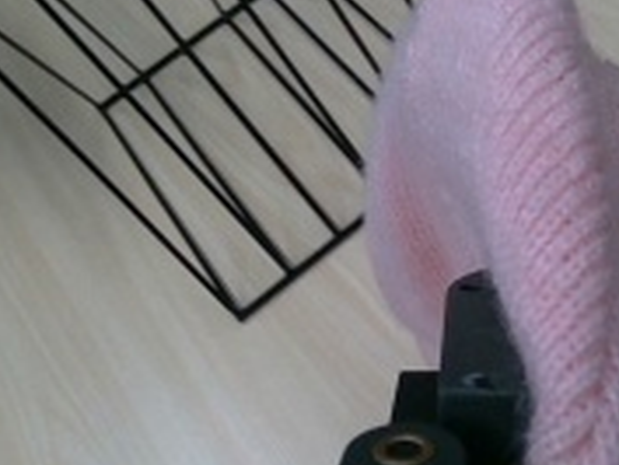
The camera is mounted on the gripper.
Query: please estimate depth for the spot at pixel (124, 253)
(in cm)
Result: roughly 44.5 cm
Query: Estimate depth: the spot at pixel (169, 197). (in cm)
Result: roughly 45.3 cm
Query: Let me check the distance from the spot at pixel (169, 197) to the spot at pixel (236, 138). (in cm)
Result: roughly 5.0 cm
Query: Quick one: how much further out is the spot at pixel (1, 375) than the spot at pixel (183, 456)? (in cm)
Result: roughly 6.6 cm
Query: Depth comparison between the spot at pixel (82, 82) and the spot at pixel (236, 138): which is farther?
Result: the spot at pixel (82, 82)
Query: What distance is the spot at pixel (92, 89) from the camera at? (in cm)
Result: roughly 52.2 cm
